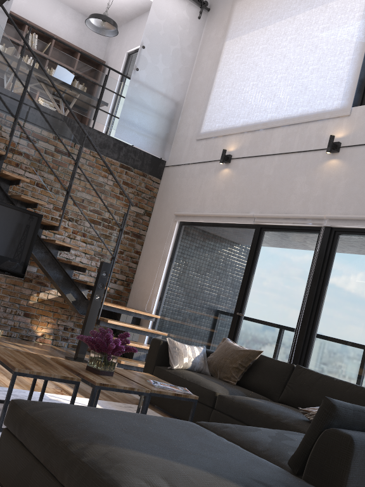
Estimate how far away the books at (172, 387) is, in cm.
383.6
